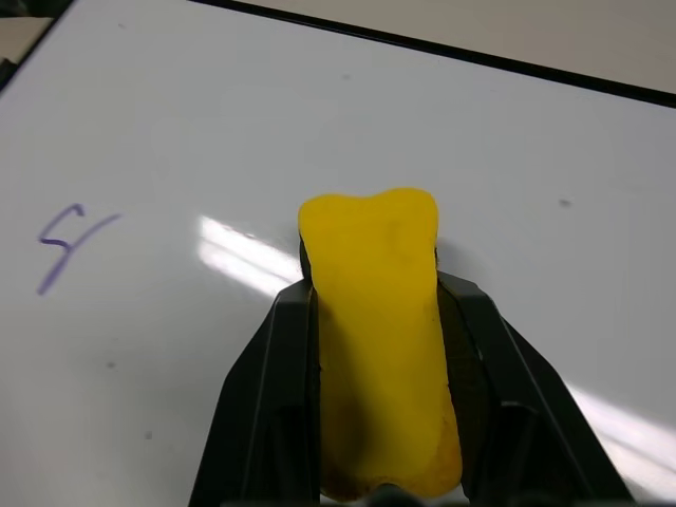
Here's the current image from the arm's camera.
[INFO] estimated 3D distance, pixel <420, 254> to pixel <371, 226> (centimeters): 1.3
[INFO] pixel <419, 470> distance from viewpoint (centimeters): 7.8
[INFO] estimated 3D distance, pixel <419, 470> to pixel <419, 388> (centimeters): 1.5
